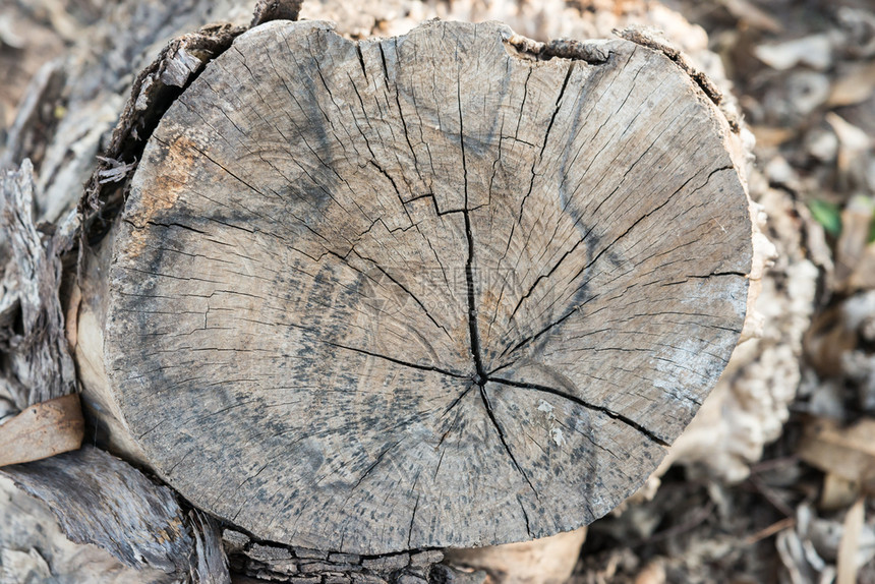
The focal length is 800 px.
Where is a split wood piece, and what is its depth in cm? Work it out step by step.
Location: (425, 286)
Edges: (79, 337), (746, 225)
Apparent size = √((746 − 79)² + (337 − 225)²) = 676 px
True size ≈ 28.0 cm
Distance = focal length × true size / apparent size = 800 × 28.0 / 676 = 33.1 cm
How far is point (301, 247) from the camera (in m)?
0.33
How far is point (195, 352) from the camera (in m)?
0.33
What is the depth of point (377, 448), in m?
0.34
